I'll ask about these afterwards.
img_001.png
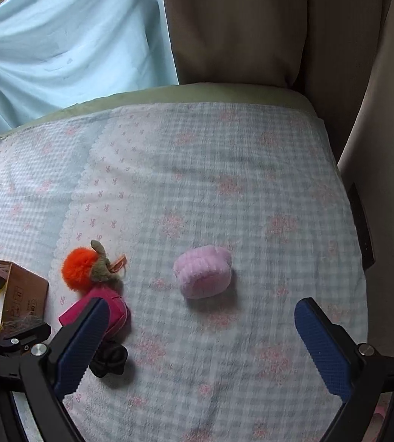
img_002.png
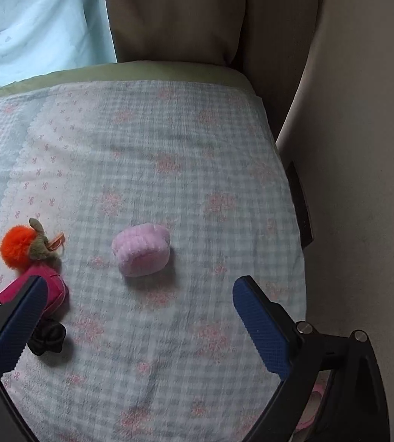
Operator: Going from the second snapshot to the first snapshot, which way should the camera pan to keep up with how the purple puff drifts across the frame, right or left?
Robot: right
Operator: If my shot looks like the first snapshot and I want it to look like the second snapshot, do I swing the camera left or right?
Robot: right
